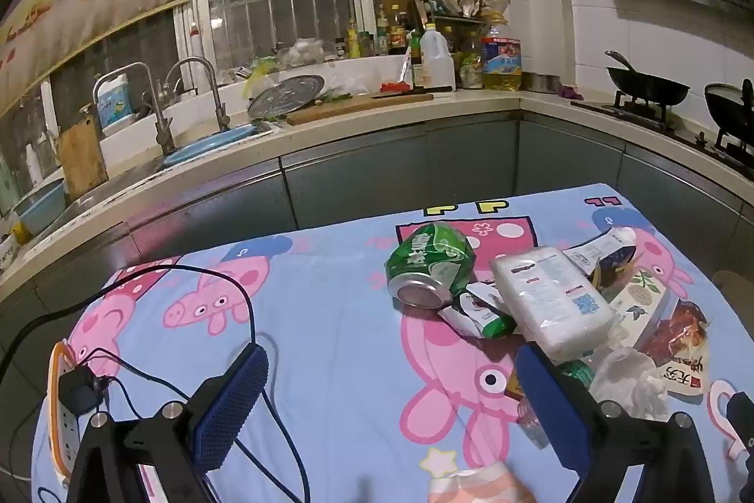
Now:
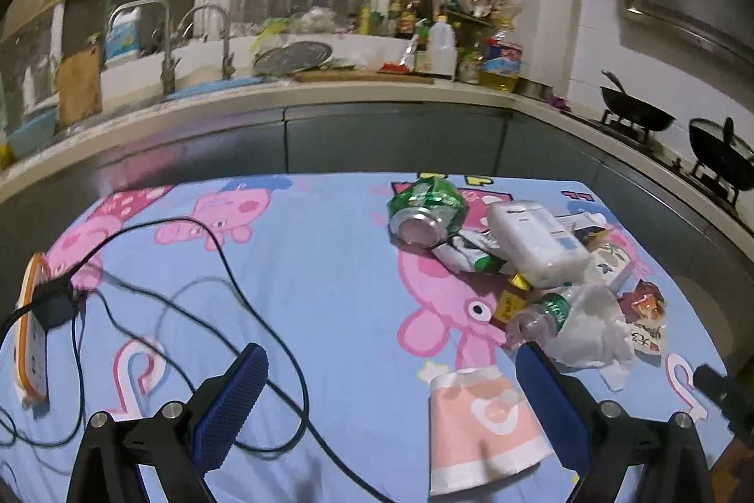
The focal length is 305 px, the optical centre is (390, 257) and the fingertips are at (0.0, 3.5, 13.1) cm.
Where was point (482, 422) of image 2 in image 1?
out of view
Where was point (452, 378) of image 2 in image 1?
[447, 482]
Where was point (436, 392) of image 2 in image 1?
[431, 495]
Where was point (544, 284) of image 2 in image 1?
[559, 361]
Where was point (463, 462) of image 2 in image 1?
out of view
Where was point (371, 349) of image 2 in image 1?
[372, 440]
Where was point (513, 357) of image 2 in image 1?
[530, 431]
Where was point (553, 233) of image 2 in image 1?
[569, 291]
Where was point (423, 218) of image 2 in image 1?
[421, 284]
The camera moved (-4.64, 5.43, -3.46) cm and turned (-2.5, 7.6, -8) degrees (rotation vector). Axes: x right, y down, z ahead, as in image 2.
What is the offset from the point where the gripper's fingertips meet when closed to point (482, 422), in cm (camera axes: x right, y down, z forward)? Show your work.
In image 1: out of view, so can't triangulate
Estimated depth ≈ 17.5 cm
Right of the camera ≈ 6.1 cm
Down from the camera ≈ 11.0 cm
From the fingertips = (right, down, depth) - fingertips = (6.1, 11.0, 17.5) - (0.0, 3.5, 13.1) = (6.1, 7.5, 4.4) cm
Would closing now pinch that exact spot? no
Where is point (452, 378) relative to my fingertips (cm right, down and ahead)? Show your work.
In image 1: (447, 482)
Lens distortion: too large to triangulate
Estimated depth ≈ 19.4 cm
Right of the camera ≈ 4.2 cm
Down from the camera ≈ 8.2 cm
From the fingertips = (right, down, depth) - fingertips = (4.2, 8.2, 19.4) - (0.0, 3.5, 13.1) = (4.2, 4.7, 6.3) cm
Would closing now pinch that exact spot? no
